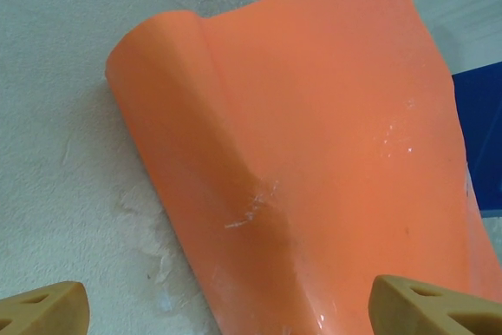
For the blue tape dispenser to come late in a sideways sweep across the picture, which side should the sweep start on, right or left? Left
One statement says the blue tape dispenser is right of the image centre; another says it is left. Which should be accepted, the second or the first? The first
